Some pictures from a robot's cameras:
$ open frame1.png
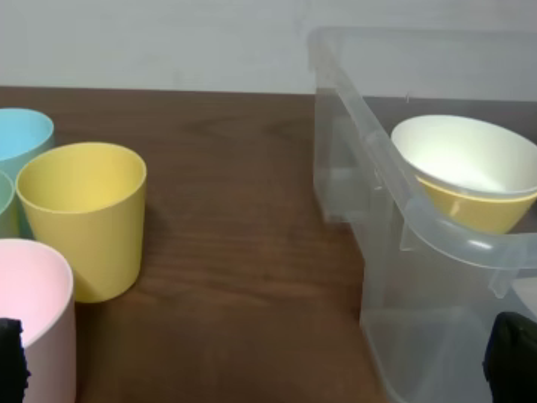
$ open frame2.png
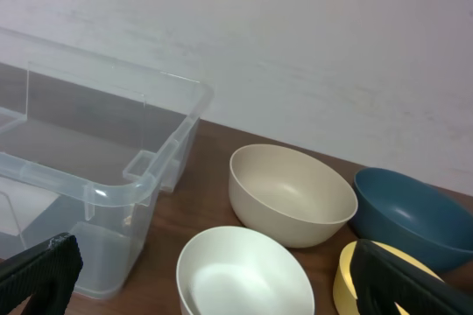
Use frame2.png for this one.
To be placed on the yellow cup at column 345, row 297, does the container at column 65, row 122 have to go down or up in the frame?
Down

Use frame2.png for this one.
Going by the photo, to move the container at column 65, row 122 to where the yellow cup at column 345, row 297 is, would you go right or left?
Right

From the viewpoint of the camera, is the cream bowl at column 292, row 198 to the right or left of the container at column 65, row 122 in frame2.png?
Right

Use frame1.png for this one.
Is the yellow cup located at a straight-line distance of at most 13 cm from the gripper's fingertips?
Nope

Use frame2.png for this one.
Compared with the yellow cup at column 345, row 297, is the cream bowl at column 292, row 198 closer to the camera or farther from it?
Farther

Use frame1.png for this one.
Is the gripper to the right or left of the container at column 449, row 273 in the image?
Left

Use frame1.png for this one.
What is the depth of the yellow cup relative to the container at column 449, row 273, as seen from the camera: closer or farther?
Farther

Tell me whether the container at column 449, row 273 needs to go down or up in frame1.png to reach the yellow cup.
Up

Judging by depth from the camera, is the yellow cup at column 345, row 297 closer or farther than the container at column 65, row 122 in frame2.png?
Closer

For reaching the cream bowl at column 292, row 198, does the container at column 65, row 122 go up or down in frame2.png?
Down

